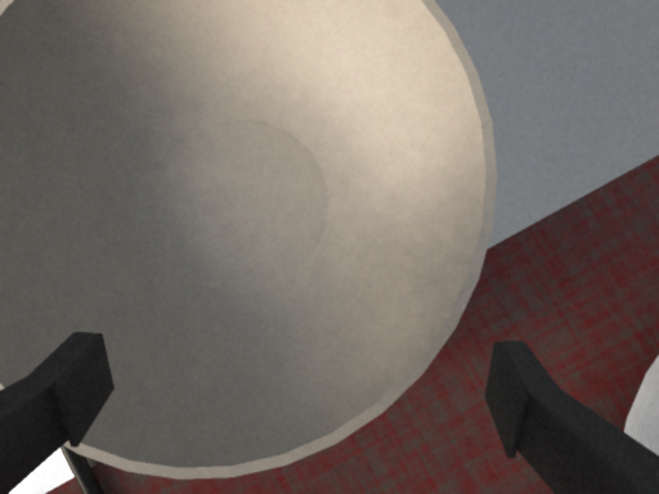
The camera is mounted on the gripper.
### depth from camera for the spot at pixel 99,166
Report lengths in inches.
7.6

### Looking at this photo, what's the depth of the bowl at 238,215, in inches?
7.6

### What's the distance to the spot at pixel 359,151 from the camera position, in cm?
18.8

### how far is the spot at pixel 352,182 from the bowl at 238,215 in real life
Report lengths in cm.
4.6

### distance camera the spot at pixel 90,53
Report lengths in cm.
18.0

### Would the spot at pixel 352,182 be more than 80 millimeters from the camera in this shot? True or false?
true

